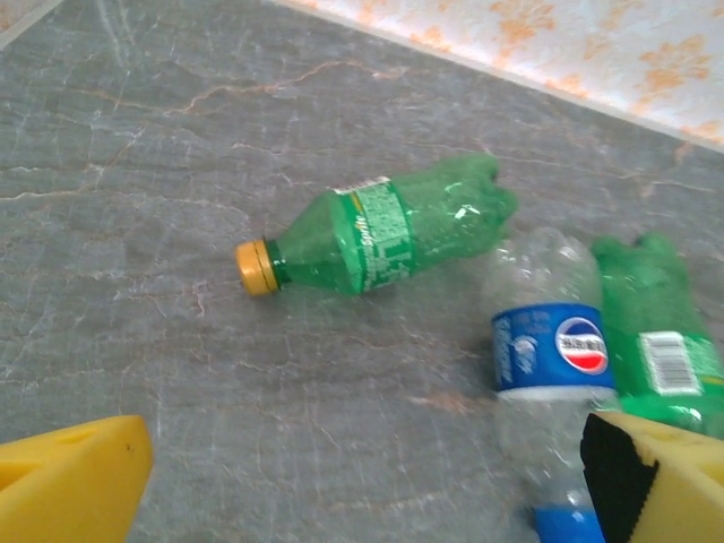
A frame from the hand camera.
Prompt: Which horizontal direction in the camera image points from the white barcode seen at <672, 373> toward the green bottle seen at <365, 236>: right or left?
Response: Left.

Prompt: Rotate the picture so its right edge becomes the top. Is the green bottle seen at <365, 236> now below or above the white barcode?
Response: Below.

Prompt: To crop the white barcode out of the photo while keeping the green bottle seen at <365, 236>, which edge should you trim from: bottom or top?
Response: Bottom.

